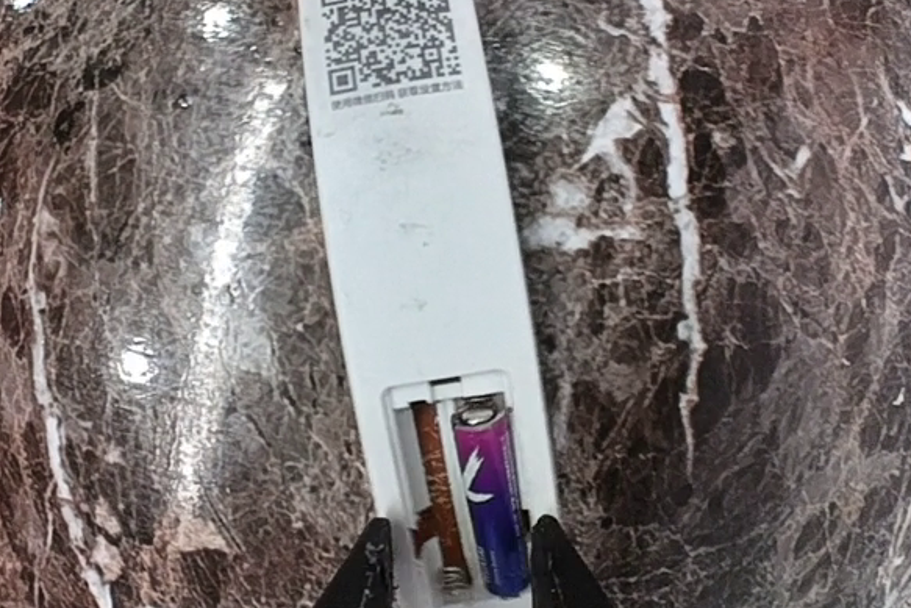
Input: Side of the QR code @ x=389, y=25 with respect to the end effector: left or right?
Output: left
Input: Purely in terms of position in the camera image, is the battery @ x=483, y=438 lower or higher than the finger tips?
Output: higher
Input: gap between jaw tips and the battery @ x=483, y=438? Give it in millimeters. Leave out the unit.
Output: 21
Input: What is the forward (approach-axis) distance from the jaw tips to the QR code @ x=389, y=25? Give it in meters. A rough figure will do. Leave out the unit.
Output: 0.05
